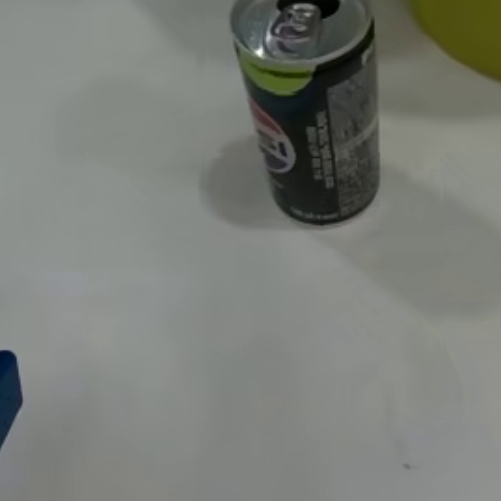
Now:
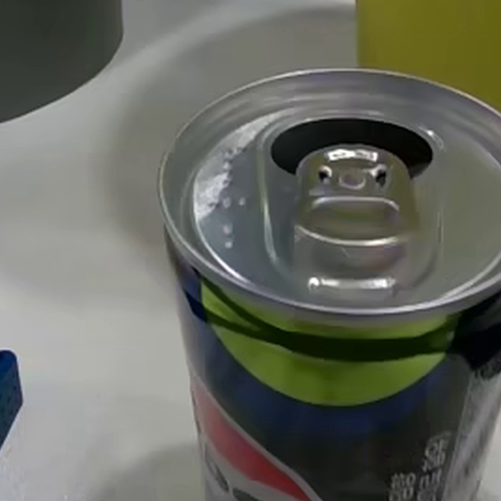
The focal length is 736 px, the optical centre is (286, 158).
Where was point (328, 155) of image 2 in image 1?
[294, 6]
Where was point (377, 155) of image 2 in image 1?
[312, 7]
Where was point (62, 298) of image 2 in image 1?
[214, 62]
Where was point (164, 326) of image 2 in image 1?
hidden
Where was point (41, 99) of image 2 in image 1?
out of view
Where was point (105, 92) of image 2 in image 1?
out of view
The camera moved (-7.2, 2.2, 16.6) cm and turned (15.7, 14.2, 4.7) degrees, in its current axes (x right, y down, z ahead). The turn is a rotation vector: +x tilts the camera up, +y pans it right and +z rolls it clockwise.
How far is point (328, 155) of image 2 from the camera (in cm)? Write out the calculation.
Same point in image 1: (294, 6)
Lens distortion: small
Without the rotation = (294, 6) rotated by (-15.7, -14.2, -4.7) degrees = (104, 217)
Parallax in x = 104 − 328 = -224 px
Pixels from centre = 104 − 286 = -182 px
Depth = (focal length × move right − pixels from centre × move ahead) / parallax = (736 × (-7.2) − (-182) × 16.6) / (-224) = (-5299.2 − (-3021.2)) / (-224) = -2278 / (-224) = 10.2 cm
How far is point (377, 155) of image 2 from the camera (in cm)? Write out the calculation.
Same point in image 1: (312, 7)
Lens distortion: small
Without the rotation = (312, 7) rotated by (-15.7, -14.2, -4.7) degrees = (123, 217)
Parallax in x = 123 − 377 = -254 px
Pixels from centre = 123 − 286 = -163 px
Depth = (focal length × move right − pixels from centre × move ahead) / parallax = (736 × (-7.2) − (-163) × 16.6) / (-254) = (-5299.2 − (-2705.8)) / (-254) = -2593.4 / (-254) = 10.2 cm
